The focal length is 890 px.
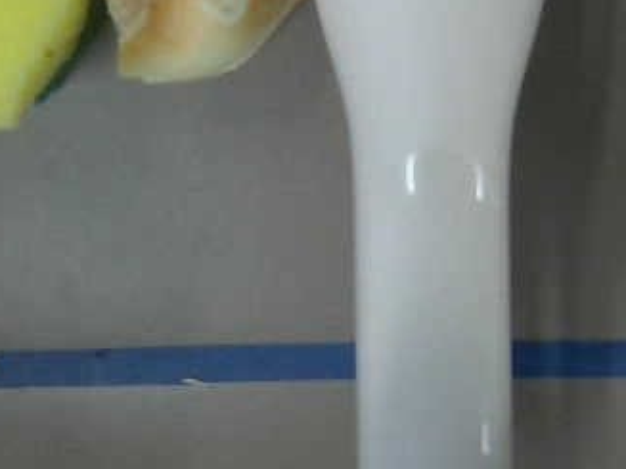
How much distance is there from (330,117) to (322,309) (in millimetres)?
45

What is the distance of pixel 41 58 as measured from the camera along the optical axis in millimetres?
169

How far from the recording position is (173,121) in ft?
0.63

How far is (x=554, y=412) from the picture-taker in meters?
0.21

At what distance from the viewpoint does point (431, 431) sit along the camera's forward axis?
0.13 m

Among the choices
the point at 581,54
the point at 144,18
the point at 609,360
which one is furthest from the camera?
the point at 609,360

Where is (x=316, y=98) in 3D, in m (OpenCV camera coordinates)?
(0.001, -0.029, 0.188)

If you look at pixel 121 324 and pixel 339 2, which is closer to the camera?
pixel 339 2

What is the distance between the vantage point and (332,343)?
0.21 m

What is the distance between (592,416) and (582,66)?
0.09 metres

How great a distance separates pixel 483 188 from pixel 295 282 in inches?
3.31

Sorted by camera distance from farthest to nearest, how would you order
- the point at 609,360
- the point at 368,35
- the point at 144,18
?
the point at 609,360, the point at 144,18, the point at 368,35

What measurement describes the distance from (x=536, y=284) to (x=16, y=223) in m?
0.12

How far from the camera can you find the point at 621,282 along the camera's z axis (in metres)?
0.20

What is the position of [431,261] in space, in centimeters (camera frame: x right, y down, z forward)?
(1.7, 0.4, 12.6)

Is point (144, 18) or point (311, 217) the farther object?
point (311, 217)

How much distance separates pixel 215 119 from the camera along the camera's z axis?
0.626 feet

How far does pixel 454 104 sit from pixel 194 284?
9.9cm

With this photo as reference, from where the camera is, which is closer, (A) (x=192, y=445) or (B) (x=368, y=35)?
(B) (x=368, y=35)

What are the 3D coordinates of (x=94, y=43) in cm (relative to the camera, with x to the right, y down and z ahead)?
(-4.5, -4.0, 18.7)

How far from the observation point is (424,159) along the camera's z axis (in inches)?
4.90

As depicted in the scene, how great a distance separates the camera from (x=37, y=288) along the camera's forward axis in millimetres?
207
